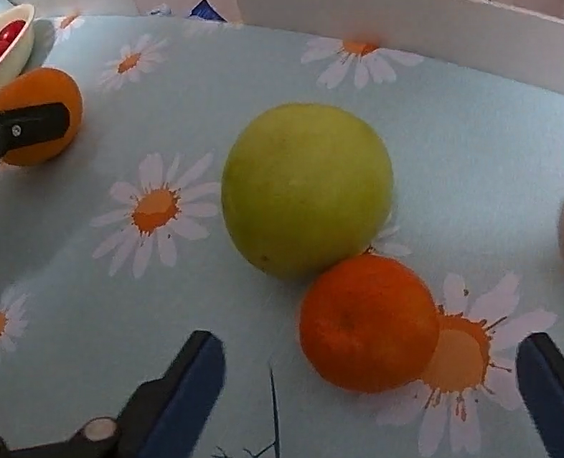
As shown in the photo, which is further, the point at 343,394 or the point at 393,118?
the point at 393,118

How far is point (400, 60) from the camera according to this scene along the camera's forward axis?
0.195 m

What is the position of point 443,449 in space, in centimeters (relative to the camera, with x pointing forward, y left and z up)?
(11.0, -4.4, -6.5)

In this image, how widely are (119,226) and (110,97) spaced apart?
0.101 meters

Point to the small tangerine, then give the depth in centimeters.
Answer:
(368, 323), 10.6 centimeters

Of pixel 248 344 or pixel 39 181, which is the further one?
pixel 39 181

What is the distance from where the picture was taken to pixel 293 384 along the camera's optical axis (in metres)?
0.133

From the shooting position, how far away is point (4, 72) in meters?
0.274

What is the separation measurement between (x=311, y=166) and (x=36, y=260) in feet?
0.500

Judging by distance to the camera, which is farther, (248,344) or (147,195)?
(147,195)

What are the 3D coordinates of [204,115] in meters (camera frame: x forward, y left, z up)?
(0.211, 0.039, 0.055)

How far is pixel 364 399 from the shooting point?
0.124 m

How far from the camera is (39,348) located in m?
0.164

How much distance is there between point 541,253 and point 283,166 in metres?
0.093

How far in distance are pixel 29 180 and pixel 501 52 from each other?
0.258 metres

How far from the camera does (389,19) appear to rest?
0.189 m

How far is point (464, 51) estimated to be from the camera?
178 mm

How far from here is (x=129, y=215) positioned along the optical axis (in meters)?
0.189

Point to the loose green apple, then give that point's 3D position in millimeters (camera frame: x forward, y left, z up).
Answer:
(307,188), at (116, -7, 11)
